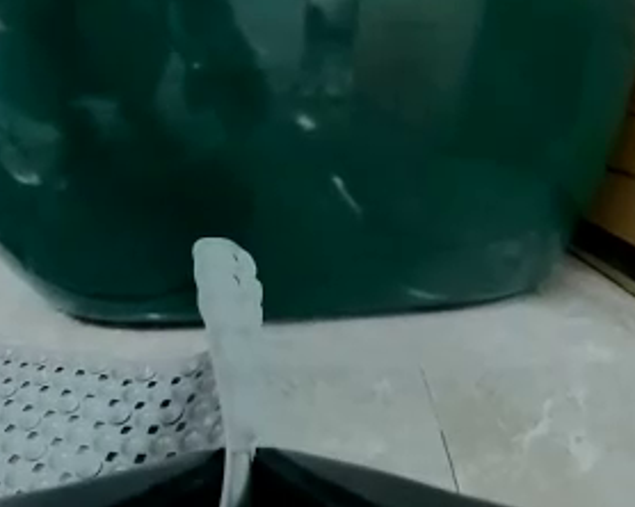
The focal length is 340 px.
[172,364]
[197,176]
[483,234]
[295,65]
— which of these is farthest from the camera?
[483,234]

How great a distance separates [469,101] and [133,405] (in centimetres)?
39.5

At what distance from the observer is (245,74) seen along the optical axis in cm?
23.9

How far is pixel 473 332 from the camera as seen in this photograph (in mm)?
396

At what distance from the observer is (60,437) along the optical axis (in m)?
0.210

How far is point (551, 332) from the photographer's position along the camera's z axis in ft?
1.299

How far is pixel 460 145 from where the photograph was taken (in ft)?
1.020

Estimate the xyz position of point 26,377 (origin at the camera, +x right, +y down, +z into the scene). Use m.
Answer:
(-0.297, 0.128, 0.263)

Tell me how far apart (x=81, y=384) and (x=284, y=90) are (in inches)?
12.75

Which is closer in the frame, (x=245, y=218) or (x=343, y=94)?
(x=343, y=94)

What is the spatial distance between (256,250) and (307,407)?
0.504ft

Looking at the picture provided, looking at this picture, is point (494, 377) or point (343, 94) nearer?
point (343, 94)

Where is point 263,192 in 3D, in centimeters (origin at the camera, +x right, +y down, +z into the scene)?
(-4.6, -5.4, 30.0)

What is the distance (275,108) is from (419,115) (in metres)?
0.121

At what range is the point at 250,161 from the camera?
0.280m

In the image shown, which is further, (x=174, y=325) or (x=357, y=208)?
(x=174, y=325)

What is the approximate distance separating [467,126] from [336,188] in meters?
0.130

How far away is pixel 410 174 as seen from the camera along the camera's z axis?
0.317 metres

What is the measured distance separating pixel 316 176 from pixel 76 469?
1.010 ft

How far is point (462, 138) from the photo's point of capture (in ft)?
1.009

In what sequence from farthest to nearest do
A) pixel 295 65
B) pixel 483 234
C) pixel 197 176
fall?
1. pixel 483 234
2. pixel 197 176
3. pixel 295 65

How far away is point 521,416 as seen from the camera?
27.8 centimetres

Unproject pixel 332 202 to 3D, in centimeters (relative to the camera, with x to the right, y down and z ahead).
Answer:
(1.4, -4.7, 31.7)
